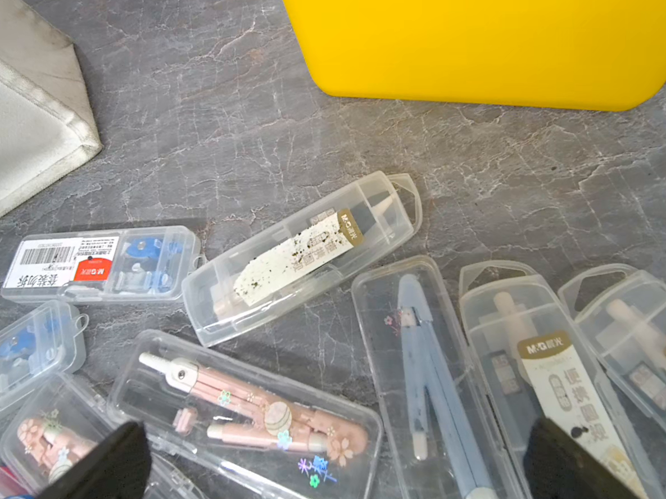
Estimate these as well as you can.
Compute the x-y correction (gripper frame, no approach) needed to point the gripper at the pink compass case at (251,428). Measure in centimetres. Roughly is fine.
left: 4 centimetres, down: 7 centimetres
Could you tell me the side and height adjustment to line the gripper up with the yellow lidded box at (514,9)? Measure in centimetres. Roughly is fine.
right: 8 centimetres, up: 9 centimetres
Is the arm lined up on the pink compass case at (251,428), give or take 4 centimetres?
no
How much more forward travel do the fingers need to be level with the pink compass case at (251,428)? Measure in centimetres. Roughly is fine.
6 centimetres
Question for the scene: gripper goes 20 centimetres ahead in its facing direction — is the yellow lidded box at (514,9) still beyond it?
no
